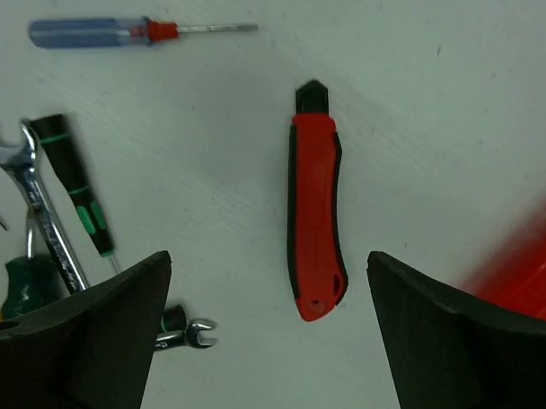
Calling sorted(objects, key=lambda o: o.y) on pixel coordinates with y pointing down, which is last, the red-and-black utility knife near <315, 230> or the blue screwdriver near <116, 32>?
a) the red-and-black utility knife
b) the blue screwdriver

a)

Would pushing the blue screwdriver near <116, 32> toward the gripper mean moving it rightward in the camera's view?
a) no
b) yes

b)

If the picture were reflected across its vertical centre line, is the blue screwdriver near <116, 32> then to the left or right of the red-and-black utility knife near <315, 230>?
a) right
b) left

a)

